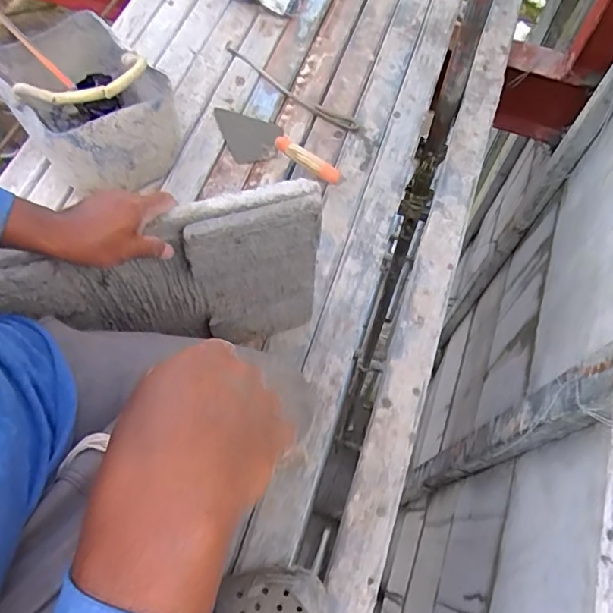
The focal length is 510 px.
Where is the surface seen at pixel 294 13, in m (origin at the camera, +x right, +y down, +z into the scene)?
(-0.031, -0.772, 1.348)

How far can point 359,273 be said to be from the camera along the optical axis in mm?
1000

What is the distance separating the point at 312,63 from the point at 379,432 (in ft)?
3.02

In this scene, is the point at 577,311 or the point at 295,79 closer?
the point at 577,311

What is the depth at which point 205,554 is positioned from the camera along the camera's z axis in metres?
0.21

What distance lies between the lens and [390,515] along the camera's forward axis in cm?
81.4

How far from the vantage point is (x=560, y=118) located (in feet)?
4.62

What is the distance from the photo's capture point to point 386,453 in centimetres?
84.4

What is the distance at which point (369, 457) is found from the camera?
32.83 inches

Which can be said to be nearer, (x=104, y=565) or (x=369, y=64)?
(x=104, y=565)

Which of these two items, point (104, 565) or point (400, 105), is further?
point (400, 105)

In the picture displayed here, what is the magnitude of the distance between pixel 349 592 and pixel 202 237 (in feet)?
1.82

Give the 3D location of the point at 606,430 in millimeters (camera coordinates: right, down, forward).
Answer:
(424, 175, 724)

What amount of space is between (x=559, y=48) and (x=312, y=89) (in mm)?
659

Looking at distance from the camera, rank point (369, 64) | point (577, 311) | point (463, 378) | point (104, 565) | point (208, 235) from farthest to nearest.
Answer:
point (463, 378), point (369, 64), point (577, 311), point (208, 235), point (104, 565)

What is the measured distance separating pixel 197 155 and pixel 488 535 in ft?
3.34

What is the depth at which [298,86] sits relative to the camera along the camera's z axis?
1227 mm

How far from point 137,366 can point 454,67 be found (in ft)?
3.23

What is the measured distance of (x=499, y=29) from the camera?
52.18 inches

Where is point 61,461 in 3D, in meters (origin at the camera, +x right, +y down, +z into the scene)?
(-0.232, 0.147, 0.486)

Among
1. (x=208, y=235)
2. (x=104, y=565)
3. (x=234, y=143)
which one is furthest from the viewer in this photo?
(x=234, y=143)

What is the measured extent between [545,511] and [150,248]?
0.74m

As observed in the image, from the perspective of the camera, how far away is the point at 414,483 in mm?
1748
